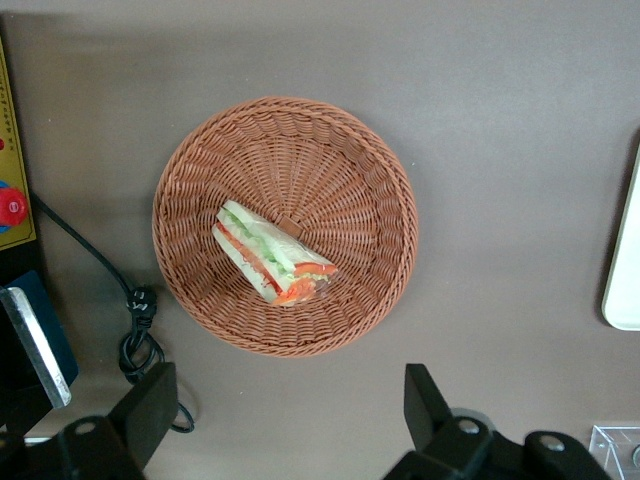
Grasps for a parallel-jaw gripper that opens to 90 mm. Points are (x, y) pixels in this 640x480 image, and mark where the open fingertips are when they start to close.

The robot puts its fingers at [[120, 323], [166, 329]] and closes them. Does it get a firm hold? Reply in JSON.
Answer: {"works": true}

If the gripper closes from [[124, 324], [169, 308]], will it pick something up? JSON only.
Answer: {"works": true}

